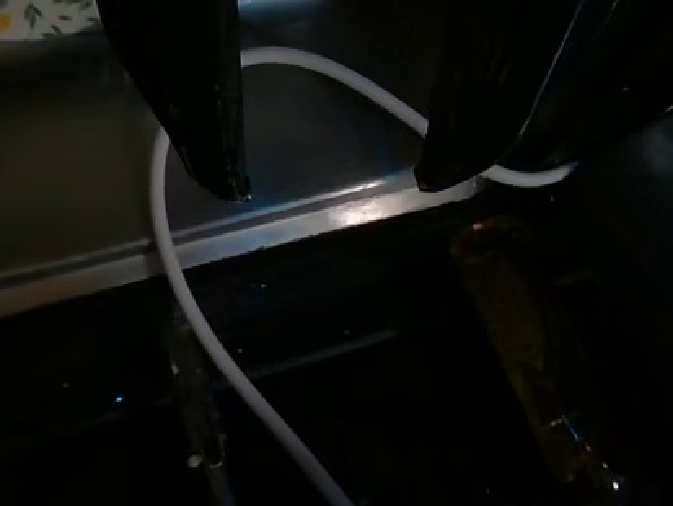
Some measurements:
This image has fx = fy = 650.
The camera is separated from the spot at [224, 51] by 7.6 cm.
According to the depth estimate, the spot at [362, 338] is 53.0 cm from the camera.
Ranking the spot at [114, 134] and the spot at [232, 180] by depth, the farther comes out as the spot at [114, 134].
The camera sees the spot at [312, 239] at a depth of 46.5 cm.
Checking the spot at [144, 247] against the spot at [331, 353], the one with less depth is the spot at [144, 247].
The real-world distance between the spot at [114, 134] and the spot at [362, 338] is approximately 24.8 cm.
